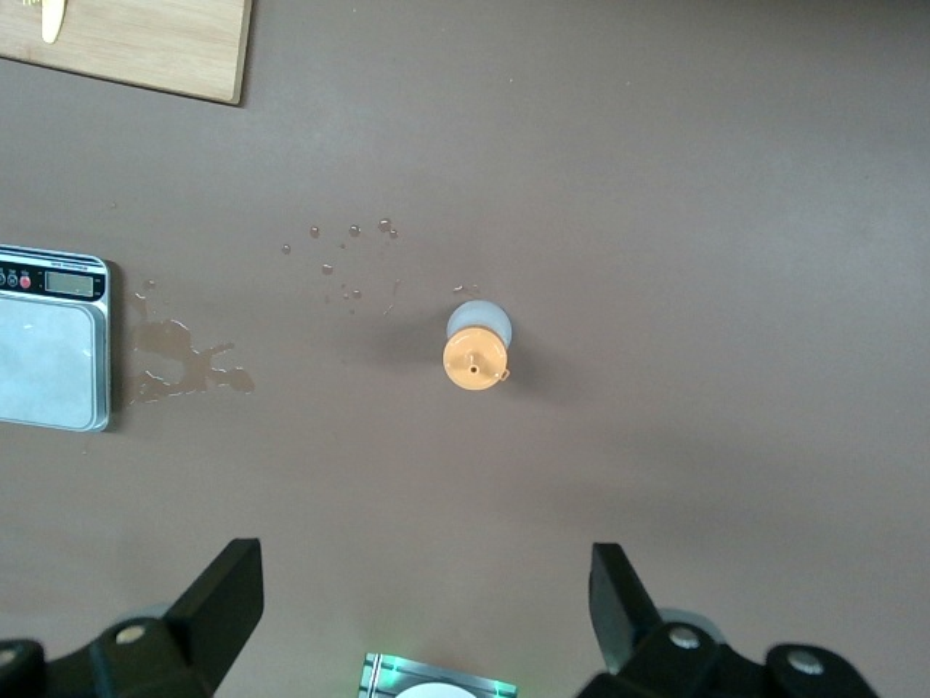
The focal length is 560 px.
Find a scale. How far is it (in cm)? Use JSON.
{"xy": [53, 291], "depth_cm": 62.1}
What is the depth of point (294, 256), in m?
0.619
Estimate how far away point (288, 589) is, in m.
0.698
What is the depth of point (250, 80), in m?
0.587
